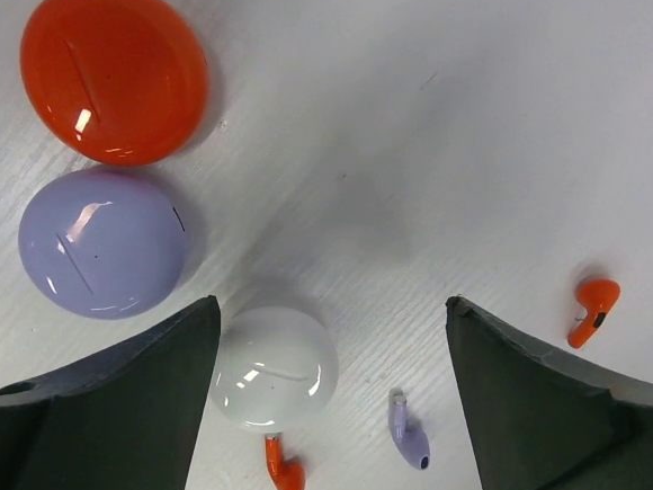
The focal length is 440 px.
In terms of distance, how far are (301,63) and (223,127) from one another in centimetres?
3.2

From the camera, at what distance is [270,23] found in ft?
0.449

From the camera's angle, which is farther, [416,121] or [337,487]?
[337,487]

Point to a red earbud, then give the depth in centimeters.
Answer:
(282,471), 18.4 centimeters

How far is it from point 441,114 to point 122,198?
107 mm

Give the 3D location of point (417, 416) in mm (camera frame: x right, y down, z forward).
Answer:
(40, 75, 189)

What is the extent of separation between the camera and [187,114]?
127 mm

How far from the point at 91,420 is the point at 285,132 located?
0.339 feet

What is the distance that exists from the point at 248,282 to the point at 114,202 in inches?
2.08

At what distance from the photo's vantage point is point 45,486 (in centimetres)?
6.3

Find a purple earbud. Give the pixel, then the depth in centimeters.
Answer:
(406, 436), 18.5 centimeters

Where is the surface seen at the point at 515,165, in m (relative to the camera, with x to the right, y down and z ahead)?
(0.069, -0.029, 0.159)

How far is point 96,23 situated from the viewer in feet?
0.376

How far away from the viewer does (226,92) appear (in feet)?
0.464

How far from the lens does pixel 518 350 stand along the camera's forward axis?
9.4cm

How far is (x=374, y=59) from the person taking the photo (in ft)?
0.470

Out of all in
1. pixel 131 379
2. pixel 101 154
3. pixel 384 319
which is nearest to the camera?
pixel 131 379

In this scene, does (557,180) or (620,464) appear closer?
(620,464)

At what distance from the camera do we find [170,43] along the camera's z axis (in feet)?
0.392
